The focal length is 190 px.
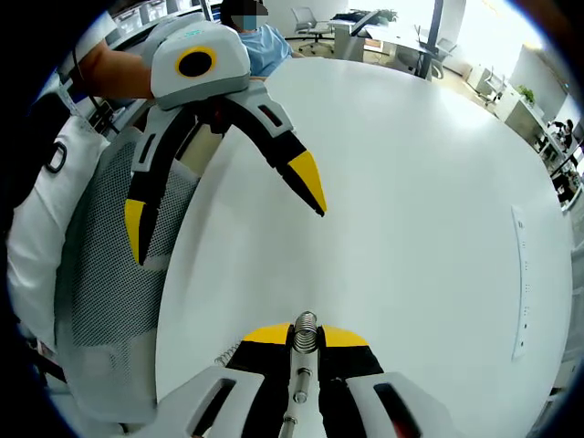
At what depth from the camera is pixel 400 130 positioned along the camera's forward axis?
27.1 cm

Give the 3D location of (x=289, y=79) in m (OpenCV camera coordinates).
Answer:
(-0.025, -0.367, 0.354)

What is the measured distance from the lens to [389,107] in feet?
0.978

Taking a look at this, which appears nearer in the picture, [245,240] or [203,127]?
[245,240]

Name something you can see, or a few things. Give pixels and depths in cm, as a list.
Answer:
- spring (306, 329): 10.3 cm

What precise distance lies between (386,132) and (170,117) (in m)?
0.306

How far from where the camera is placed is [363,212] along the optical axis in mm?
223

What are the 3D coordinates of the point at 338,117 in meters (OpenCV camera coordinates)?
(0.066, -0.202, 0.288)

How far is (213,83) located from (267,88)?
0.335m

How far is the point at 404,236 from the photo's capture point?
209mm

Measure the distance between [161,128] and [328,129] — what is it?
0.246 meters

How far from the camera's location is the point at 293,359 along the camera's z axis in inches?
6.78

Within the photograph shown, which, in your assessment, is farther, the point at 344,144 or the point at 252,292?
the point at 344,144

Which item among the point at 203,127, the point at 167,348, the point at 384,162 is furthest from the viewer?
the point at 203,127

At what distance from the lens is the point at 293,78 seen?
1.171ft

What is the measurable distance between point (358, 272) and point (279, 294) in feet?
0.286

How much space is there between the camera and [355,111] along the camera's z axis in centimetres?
29.2

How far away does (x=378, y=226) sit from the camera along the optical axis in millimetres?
216
